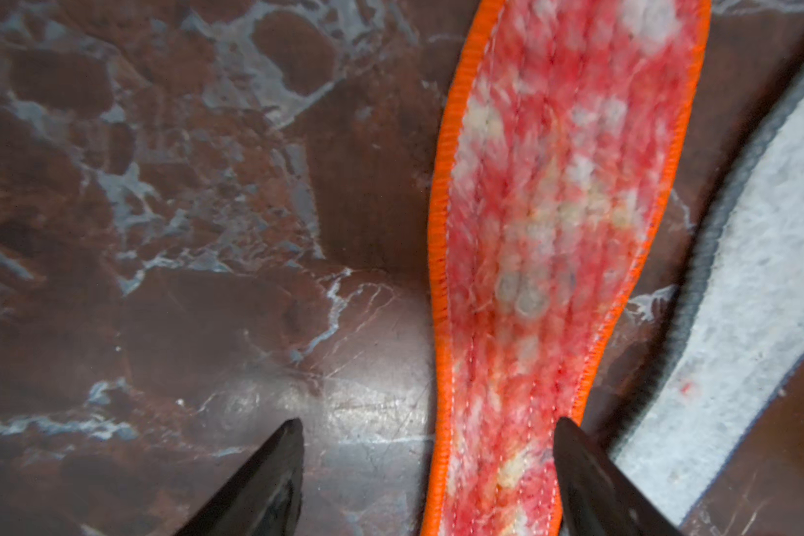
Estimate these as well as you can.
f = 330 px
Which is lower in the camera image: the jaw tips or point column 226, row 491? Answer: point column 226, row 491
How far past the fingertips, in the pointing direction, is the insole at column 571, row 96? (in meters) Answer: 0.036 m
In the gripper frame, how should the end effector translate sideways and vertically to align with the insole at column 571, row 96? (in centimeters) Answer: right 3.8 cm and up 8.3 cm
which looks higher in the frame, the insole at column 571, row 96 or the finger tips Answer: the insole at column 571, row 96
